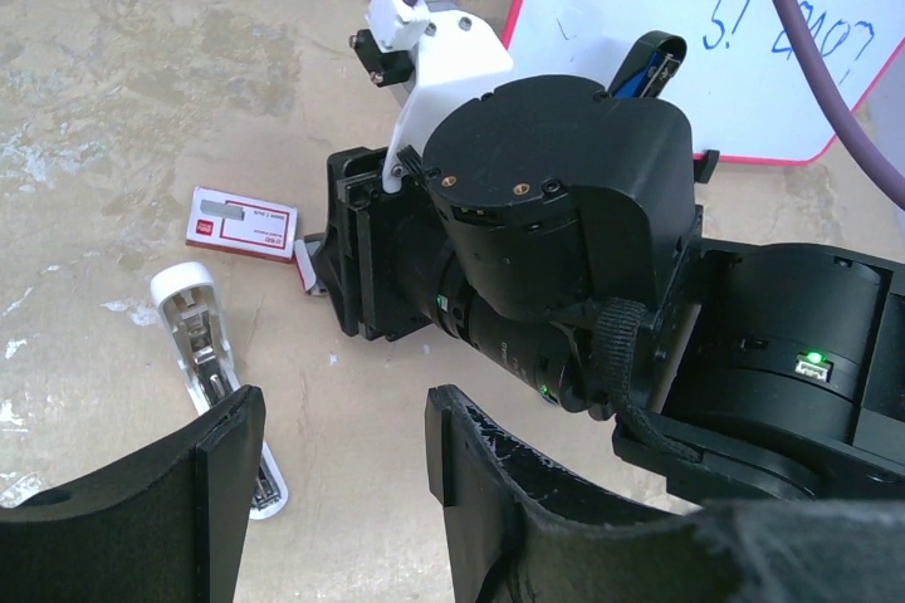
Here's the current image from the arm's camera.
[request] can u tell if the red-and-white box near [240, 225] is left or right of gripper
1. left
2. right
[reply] 1
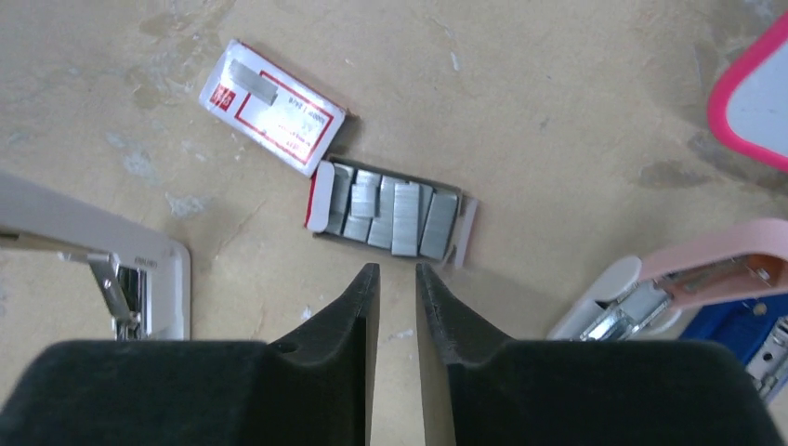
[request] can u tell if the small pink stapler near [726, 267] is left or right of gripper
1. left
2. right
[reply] 2
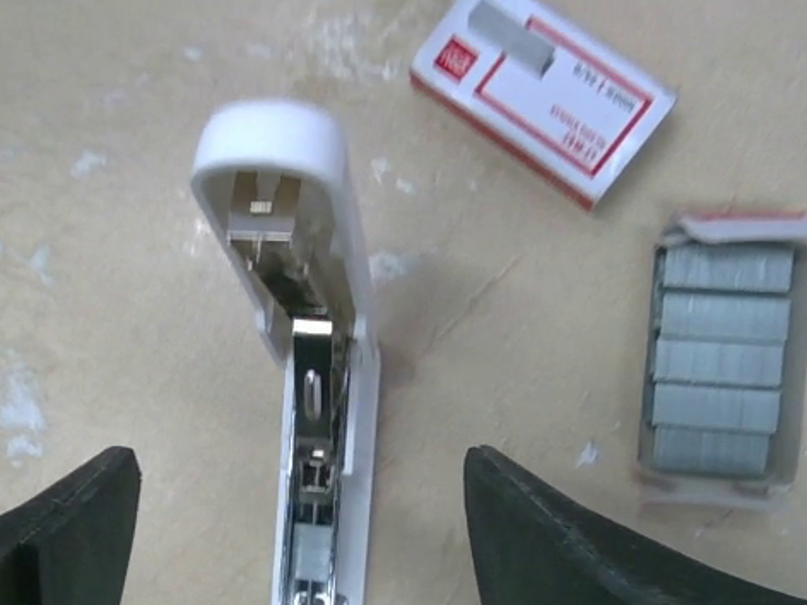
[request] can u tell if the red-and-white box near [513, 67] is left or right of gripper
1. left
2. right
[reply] 2
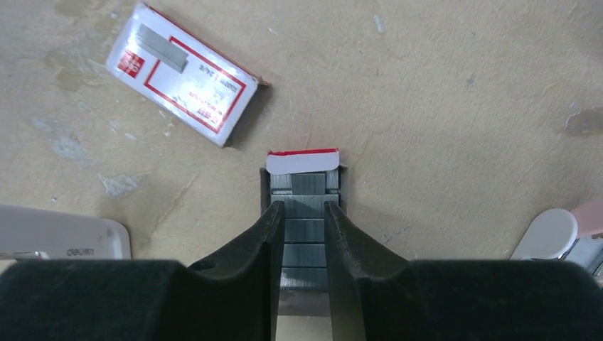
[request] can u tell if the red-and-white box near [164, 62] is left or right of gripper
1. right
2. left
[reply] 2
